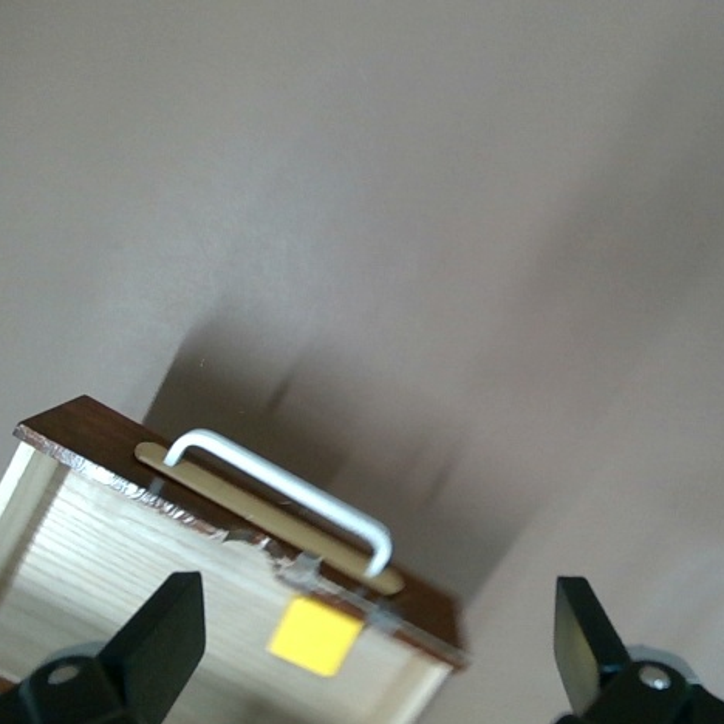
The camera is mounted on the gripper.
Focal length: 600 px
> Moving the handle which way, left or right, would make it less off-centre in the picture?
right
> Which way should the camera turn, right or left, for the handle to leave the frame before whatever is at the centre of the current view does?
right
